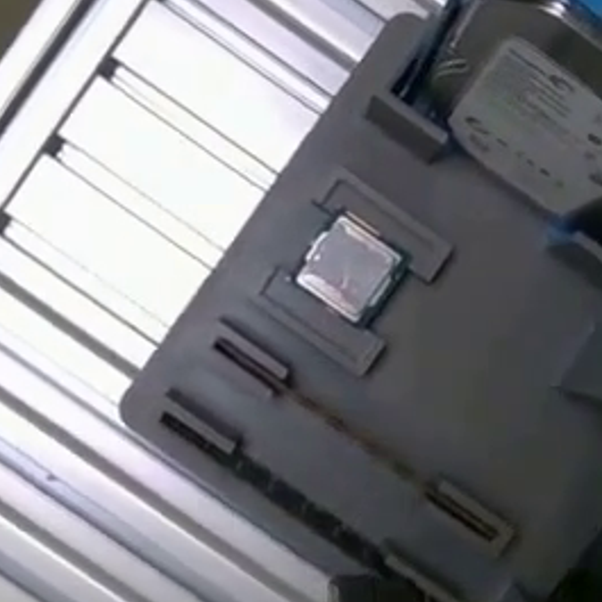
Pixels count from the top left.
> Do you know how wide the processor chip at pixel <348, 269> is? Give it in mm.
35 mm.
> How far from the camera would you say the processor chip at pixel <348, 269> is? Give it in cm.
36 cm.
